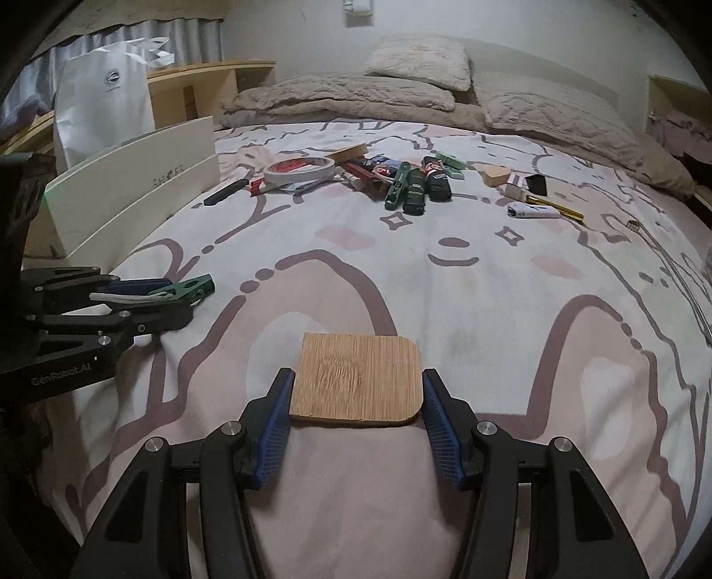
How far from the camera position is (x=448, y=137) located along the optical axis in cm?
51.7

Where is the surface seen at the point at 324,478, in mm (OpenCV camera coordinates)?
(-12, 61, 84)

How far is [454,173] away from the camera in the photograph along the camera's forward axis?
32.2 centimetres

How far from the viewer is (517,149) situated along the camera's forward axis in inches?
19.57

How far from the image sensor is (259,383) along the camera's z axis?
0.114 m

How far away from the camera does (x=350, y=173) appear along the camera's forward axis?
29.2cm

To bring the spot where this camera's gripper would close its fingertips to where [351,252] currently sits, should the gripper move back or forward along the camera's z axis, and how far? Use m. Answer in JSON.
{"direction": "forward", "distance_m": 0.059}

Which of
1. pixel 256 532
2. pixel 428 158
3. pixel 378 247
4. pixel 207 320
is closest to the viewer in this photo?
pixel 256 532

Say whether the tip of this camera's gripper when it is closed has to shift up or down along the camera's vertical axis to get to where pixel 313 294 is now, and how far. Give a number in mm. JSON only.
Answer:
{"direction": "up", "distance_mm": 44}

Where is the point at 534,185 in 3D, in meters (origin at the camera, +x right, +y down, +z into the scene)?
(0.248, -0.170, 0.301)

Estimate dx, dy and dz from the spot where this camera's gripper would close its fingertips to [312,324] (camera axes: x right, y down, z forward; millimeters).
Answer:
(-25, -27, 10)

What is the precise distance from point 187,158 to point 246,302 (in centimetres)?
30.9

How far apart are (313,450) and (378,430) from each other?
26mm

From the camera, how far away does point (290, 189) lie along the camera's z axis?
29.8 cm

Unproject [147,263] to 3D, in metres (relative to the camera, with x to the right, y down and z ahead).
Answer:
(-0.203, -0.041, 0.205)

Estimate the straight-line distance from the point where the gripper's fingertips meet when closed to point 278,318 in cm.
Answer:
5.5

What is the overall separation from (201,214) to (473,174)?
367 millimetres

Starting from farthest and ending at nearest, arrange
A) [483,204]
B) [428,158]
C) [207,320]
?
[428,158] → [483,204] → [207,320]

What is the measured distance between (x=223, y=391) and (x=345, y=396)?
0.184ft

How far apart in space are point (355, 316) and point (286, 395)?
5.7 cm

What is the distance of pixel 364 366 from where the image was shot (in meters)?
0.116

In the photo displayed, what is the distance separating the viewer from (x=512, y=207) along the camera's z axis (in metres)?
0.234

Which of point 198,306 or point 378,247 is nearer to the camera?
point 198,306

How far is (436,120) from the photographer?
67.5 cm

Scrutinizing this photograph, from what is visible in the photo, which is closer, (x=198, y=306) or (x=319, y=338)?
(x=319, y=338)

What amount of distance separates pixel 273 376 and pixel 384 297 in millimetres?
74
